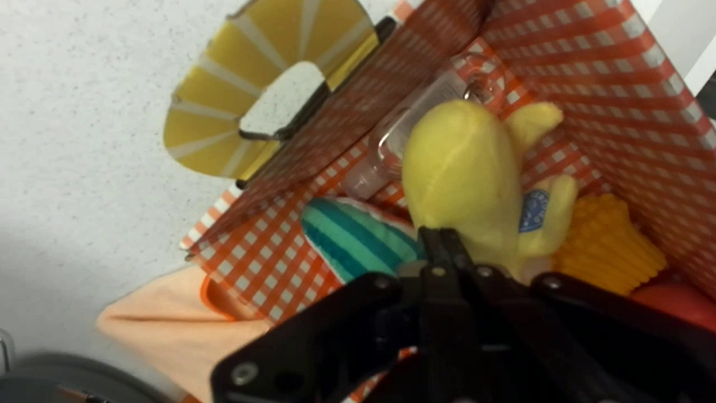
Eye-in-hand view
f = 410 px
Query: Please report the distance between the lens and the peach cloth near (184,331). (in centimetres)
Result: 33.3
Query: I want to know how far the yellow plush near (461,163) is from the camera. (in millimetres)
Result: 157
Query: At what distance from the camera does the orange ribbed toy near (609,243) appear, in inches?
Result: 9.2
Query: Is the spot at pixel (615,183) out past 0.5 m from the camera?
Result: No.
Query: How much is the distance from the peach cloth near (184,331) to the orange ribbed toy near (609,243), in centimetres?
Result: 31.1
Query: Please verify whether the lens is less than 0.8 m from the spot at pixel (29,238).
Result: Yes.
